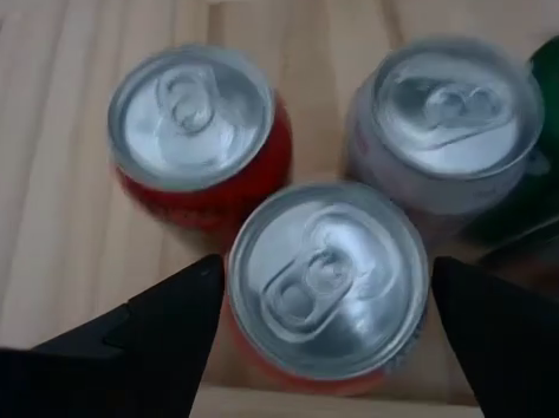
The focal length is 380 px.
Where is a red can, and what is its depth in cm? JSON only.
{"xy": [324, 287], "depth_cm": 10.5}
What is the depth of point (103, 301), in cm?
22.6
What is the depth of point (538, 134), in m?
0.125
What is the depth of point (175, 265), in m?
0.233
